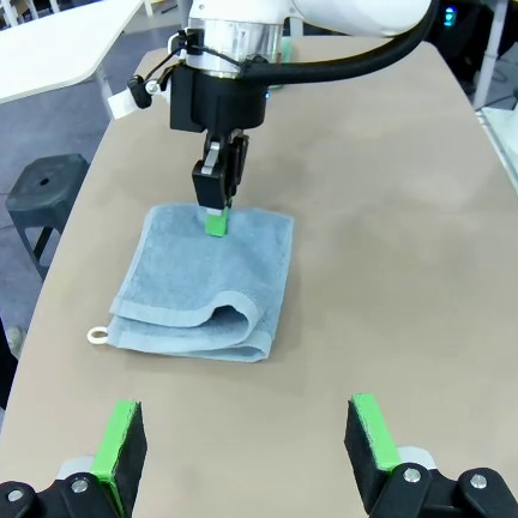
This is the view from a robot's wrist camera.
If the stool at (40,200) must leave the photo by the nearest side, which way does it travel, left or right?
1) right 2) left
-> 2
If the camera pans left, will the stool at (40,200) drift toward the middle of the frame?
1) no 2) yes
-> 2
